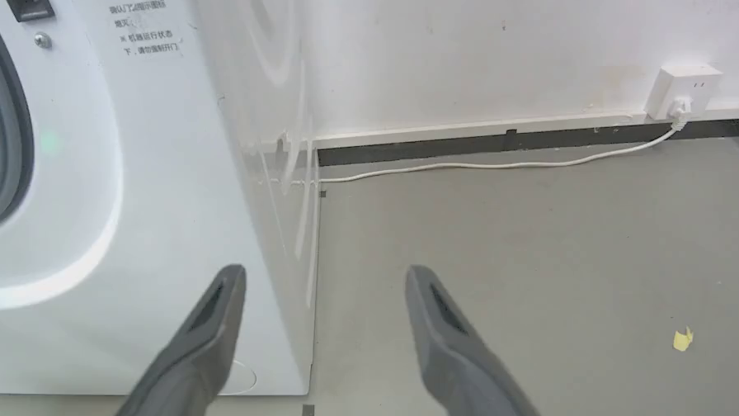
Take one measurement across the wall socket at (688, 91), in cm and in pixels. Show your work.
Actual size ≈ 10.8 cm
Edge pixels: (651, 93), (716, 90)
Size in the image = sqrt((716 - 651)^2 + (93 - 90)^2) = 65 px
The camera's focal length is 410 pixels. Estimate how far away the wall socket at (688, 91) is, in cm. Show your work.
Distance from the camera = focal length * actual size / size in the image = 410 * 10.8 / 65 = 68.1 cm
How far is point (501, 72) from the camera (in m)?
0.719
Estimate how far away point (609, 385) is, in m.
0.499
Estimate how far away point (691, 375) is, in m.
0.492
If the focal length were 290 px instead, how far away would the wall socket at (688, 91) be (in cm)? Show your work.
Distance from the camera = focal length * actual size / size in the image = 290 * 10.8 / 65 = 48.2 cm
